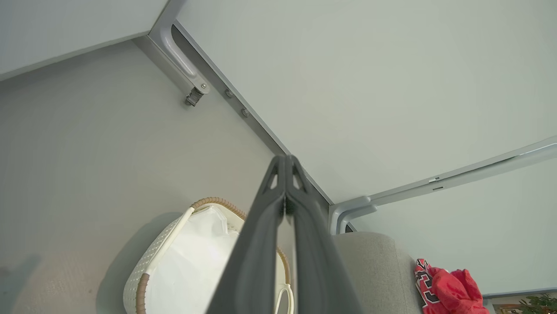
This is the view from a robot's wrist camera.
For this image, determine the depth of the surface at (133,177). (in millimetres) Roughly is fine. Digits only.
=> 462
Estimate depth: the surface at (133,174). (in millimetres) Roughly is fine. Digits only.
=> 464
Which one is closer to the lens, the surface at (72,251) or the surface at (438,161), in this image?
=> surface at (72,251)
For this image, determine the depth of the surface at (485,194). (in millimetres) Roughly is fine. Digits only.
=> 780
